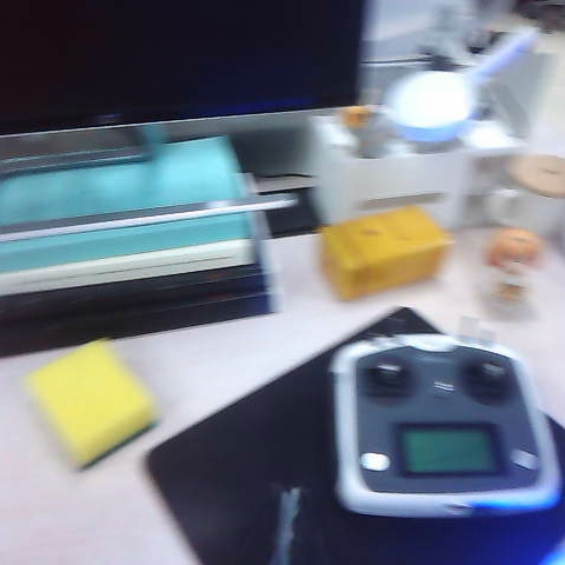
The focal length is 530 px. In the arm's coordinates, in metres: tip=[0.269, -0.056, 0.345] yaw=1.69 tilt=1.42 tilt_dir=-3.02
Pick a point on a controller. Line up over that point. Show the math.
Controller: at (444, 423)
Where the gripper would land: below the picture
Error right in the picture: about 0.091 m
Error up in the picture: about 0.225 m
Picture right, in the arm's axes = (cos(yaw), sin(yaw)) = (cos(1.69), sin(1.69)) = (-0.119, 0.993)
Picture up, in the arm's axes = (-sin(yaw), cos(yaw)) = (-0.993, -0.119)
Move = error right * picture right + error up * picture up = 0.091 * (-0.119, 0.993) + 0.225 * (-0.993, -0.119) = (-0.234, 0.064) m
Goal = tip + move = (0.269, -0.056) + (-0.234, 0.064) = (0.035, 0.008) m
Length of the move = sqrt((-0.234)^2 + 0.064^2) = 0.243 m
Lined up to begin with (within 0.02 m)? 0.243 >= 0.02, so no
